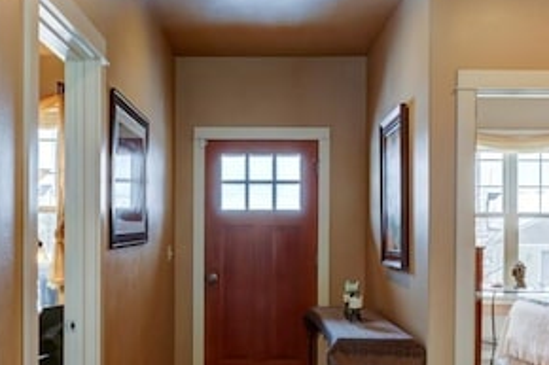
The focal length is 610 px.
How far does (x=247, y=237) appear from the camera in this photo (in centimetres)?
498

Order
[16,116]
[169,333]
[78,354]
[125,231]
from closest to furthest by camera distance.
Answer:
[16,116]
[78,354]
[125,231]
[169,333]

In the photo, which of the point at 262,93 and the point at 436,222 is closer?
the point at 436,222

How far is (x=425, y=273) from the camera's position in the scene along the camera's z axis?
10.5 feet

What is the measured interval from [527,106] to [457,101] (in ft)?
11.9

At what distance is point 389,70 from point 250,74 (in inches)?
51.2

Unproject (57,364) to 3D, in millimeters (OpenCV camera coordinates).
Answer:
(-970, 813, 2591)

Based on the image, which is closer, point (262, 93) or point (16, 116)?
point (16, 116)

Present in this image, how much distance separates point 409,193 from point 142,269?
162 centimetres

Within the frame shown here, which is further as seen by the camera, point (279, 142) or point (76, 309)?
point (279, 142)

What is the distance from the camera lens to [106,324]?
2619mm

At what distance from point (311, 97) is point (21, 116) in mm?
3528

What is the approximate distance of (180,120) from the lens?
16.5ft

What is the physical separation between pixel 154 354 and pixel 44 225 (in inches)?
43.4

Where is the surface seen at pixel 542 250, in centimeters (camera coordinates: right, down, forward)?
(296, 78, 682)

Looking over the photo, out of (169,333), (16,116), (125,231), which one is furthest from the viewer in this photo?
(169,333)

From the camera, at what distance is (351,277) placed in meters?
4.98

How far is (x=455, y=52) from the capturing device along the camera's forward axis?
3207mm

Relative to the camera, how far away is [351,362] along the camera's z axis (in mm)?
3156

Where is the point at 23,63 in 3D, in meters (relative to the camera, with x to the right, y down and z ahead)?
(-0.73, -0.34, 1.77)

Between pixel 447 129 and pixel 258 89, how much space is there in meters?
2.21

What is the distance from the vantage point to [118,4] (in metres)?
3.06

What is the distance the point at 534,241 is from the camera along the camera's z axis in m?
6.84
